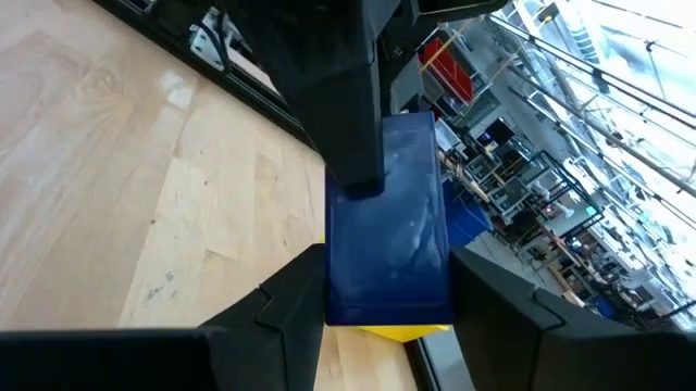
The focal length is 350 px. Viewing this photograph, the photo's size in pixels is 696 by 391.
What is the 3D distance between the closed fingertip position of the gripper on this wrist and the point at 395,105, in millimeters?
50

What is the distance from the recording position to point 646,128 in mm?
4561

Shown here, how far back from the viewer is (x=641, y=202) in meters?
4.75

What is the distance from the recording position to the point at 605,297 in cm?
461.4

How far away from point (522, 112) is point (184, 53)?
17.658ft

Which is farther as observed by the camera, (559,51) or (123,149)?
(559,51)

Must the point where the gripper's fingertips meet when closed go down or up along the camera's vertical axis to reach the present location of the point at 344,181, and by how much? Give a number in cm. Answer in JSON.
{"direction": "up", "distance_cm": 2.3}

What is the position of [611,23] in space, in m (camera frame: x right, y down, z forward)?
(3.264, -2.176, 4.315)

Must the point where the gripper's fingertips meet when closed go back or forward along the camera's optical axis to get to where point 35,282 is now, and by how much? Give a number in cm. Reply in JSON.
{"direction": "forward", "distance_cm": 8.0}

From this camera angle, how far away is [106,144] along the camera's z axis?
0.29 meters

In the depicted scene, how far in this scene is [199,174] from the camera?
1.155 ft

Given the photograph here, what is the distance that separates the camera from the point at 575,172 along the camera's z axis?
5054 mm

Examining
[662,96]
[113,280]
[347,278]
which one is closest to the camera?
[347,278]

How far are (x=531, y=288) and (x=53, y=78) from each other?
0.39 metres

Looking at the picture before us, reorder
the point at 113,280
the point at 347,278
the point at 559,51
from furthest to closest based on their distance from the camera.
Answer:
1. the point at 559,51
2. the point at 113,280
3. the point at 347,278

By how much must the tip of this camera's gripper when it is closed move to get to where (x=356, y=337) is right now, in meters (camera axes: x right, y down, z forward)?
(-0.004, 0.124, 0.247)

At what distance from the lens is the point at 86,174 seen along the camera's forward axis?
257 mm

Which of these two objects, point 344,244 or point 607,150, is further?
point 607,150

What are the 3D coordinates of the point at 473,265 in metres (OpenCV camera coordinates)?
(0.031, 0.017, 0.086)

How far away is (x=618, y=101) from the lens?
464.2 cm

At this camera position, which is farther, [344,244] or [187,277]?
[187,277]

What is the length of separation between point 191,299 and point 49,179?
12.5 cm

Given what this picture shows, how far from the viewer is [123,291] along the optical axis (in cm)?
22.0

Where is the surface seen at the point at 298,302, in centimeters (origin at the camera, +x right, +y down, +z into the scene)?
(-1.0, 2.0, 6.8)

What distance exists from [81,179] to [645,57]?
574.0 cm

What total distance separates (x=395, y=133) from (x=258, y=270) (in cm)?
25.1

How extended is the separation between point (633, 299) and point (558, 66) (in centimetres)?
326.5
